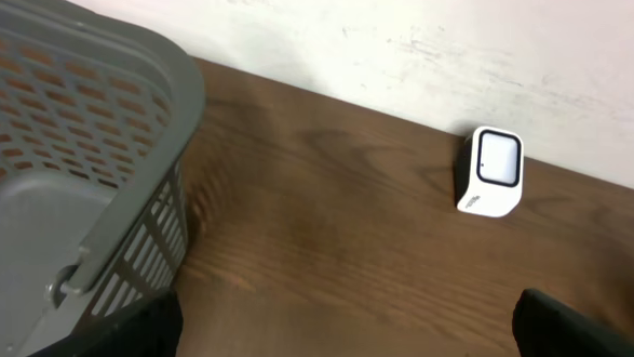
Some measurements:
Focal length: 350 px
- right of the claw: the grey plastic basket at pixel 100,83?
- No.
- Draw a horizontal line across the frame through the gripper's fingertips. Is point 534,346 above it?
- No.
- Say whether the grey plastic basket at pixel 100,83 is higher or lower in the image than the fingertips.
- Higher.
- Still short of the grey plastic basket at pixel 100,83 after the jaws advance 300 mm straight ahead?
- No.
